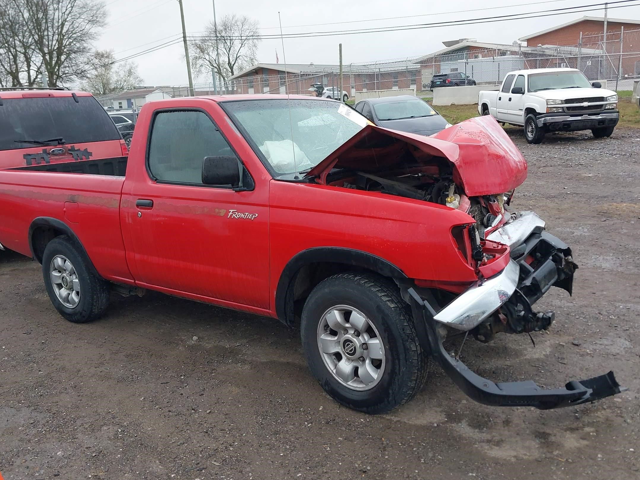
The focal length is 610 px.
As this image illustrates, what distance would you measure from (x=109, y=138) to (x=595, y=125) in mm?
12630

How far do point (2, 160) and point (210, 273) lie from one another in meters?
4.28

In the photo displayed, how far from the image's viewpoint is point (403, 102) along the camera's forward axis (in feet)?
48.6

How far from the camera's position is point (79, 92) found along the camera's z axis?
7892 mm

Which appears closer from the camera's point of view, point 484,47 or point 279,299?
point 279,299

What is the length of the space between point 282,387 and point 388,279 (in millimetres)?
1130

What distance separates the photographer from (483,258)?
11.3 feet

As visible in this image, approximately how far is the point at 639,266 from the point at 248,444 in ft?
15.1

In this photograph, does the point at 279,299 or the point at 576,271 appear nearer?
the point at 279,299

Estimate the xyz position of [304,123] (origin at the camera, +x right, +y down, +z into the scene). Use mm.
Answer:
(-115, -885, 4572)

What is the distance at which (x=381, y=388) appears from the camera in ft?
11.6

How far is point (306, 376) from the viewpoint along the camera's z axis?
14.0 feet

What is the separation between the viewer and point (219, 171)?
3804mm

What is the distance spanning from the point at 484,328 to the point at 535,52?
3943 centimetres

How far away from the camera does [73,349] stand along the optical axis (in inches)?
196

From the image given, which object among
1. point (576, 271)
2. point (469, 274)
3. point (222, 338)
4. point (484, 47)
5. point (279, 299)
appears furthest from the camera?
point (484, 47)

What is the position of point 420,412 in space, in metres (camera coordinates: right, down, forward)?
(0.61, 1.05, 3.73)

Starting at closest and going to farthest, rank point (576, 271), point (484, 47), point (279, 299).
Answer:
point (279, 299) → point (576, 271) → point (484, 47)

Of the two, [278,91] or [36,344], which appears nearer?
[36,344]

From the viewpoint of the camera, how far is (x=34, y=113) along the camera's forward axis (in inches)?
291

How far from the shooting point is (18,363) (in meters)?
4.78

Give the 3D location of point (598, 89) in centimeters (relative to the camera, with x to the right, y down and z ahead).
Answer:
(726, -393, 1594)

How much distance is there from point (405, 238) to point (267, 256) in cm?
100
